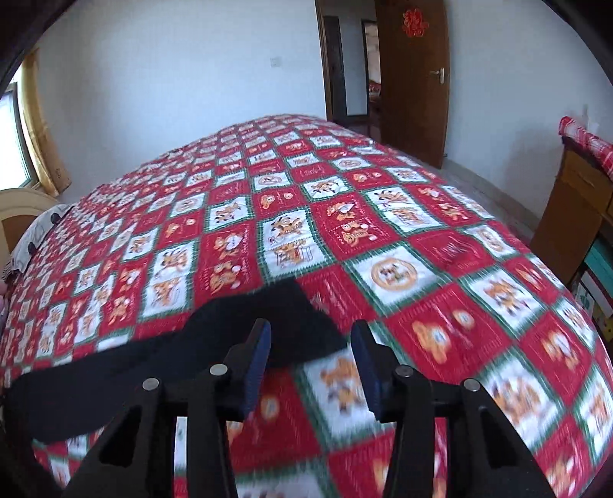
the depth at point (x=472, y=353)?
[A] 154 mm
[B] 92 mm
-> [A] 154 mm
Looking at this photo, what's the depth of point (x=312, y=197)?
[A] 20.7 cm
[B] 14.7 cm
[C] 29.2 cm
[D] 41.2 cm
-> [D] 41.2 cm
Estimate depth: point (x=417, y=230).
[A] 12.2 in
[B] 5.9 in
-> [A] 12.2 in
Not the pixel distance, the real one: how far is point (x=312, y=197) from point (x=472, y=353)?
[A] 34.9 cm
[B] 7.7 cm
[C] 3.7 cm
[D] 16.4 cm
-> [A] 34.9 cm
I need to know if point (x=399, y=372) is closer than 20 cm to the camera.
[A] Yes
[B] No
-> [A] Yes
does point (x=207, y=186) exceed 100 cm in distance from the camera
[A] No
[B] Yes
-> [A] No
